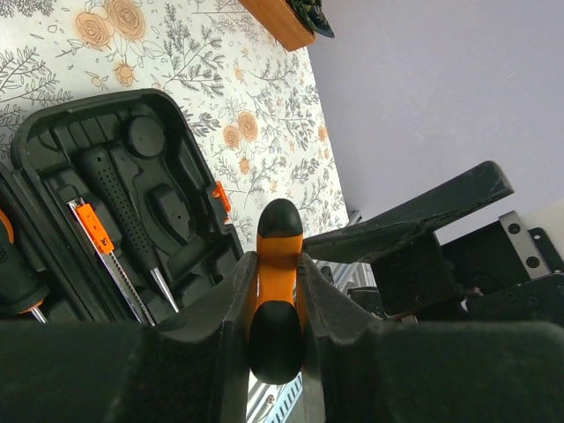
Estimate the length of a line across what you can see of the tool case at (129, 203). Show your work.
Actual span ≈ 16.7 cm
Opposite edges: (17, 249), (210, 172)
Span in pixels = √((210 - 17)² + (249 - 172)²) = 208 px
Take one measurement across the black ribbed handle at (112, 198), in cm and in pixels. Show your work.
Actual span ≈ 10.3 cm
Opposite edges: (88, 150), (148, 270)
Span in pixels = √((148 - 88)² + (270 - 150)²) = 134 px
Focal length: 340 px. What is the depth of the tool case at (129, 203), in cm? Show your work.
Depth = focal length · actual span / span in pixels = 340 · 16.7 / 208 = 27.3 cm
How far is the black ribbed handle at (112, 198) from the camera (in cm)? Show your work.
Depth = focal length · actual span / span in pixels = 340 · 10.3 / 134 = 26.1 cm
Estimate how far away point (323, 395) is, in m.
0.056
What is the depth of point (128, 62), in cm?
30.6
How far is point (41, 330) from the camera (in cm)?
3.4
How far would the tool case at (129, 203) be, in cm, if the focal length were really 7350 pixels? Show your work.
Depth = focal length · actual span / span in pixels = 7350 · 16.7 / 208 = 590.1 cm
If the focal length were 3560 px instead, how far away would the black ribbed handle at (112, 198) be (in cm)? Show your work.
Depth = focal length · actual span / span in pixels = 3560 · 10.3 / 134 = 273.6 cm
